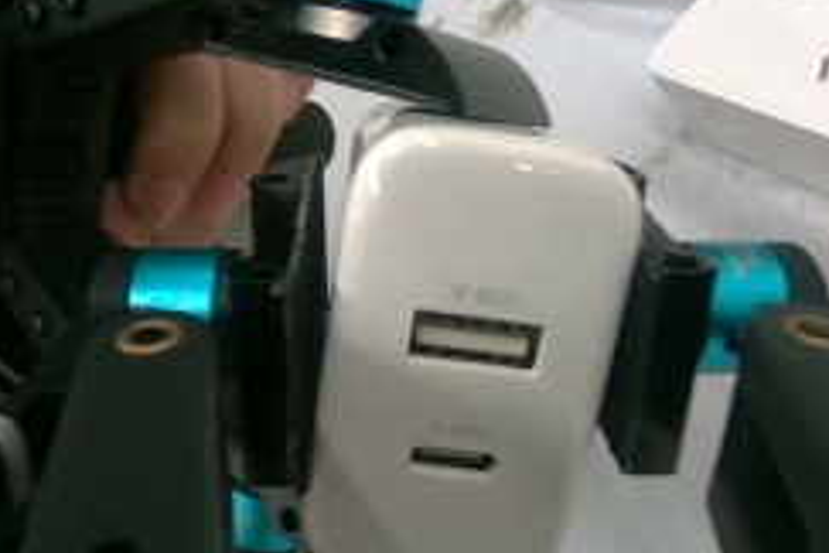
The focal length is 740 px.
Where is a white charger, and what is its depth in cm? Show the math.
Position in the image: (479, 360)
Edges: (330, 338), (606, 378)
Span in pixels = sqrt((606 - 330)^2 + (378 - 338)^2) = 279 px
Real span ≈ 3.3 cm
Distance = focal length * real span / span in pixels = 740 * 3.3 / 279 = 8.8 cm
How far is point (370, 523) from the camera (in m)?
0.094
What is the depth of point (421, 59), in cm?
9.2
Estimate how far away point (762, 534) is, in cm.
7.0
